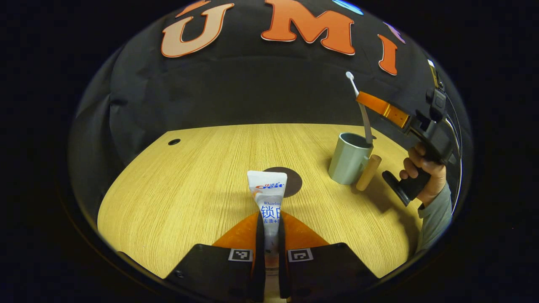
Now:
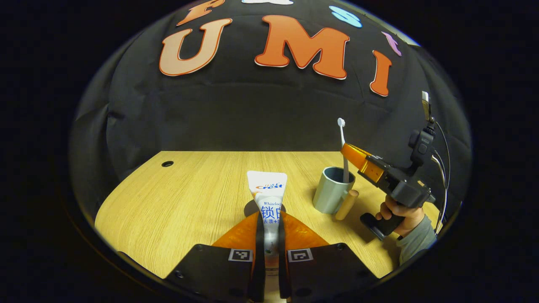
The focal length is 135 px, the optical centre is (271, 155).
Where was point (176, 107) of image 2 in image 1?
[182, 85]
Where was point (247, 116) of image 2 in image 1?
[256, 88]
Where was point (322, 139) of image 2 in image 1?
[333, 111]
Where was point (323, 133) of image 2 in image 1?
[334, 105]
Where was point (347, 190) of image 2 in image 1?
[367, 155]
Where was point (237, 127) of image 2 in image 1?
[246, 100]
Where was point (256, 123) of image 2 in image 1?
[266, 96]
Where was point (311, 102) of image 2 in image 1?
[321, 74]
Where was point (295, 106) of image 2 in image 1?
[305, 78]
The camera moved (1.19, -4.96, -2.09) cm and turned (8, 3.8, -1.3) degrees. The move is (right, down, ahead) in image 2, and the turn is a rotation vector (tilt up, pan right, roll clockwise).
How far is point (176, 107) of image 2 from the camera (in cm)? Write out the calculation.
In image 1: (182, 85)
Lens distortion: too large to triangulate
Estimated depth ≈ 42.0 cm
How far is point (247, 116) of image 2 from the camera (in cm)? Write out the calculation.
In image 1: (256, 88)
Lens distortion: too large to triangulate
Estimated depth ≈ 50.6 cm
